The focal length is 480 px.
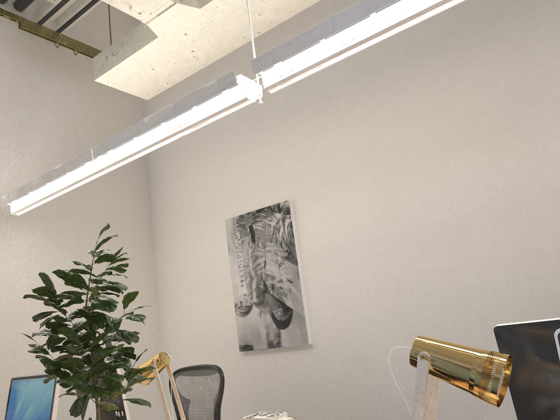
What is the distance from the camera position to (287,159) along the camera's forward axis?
417cm

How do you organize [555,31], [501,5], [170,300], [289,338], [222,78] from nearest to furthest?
[222,78]
[555,31]
[501,5]
[289,338]
[170,300]

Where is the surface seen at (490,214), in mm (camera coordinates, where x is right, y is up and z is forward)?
(1365, 18, 3140)

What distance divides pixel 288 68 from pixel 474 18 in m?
1.85

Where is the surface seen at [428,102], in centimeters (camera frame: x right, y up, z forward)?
(106, 82, 347)

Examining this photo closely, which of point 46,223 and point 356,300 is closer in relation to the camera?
point 356,300

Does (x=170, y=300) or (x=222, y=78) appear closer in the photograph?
(x=222, y=78)

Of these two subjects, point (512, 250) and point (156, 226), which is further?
point (156, 226)

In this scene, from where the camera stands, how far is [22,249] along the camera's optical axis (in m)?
4.00

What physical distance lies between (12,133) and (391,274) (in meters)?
3.37

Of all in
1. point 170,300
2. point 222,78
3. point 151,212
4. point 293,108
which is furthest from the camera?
point 151,212

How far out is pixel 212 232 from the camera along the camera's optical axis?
4609 mm

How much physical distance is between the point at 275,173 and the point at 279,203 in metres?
0.29

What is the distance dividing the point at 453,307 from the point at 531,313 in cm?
47

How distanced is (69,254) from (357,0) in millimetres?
3279

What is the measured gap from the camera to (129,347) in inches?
79.4

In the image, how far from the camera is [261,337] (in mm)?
4077

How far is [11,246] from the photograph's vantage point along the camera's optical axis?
12.9 feet

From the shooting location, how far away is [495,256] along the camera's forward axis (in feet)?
10.2

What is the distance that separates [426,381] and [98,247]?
136 centimetres

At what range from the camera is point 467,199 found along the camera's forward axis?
10.6 feet

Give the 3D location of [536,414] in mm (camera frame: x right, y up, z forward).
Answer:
(877, -674, 1660)

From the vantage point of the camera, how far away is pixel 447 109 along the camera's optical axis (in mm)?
3383
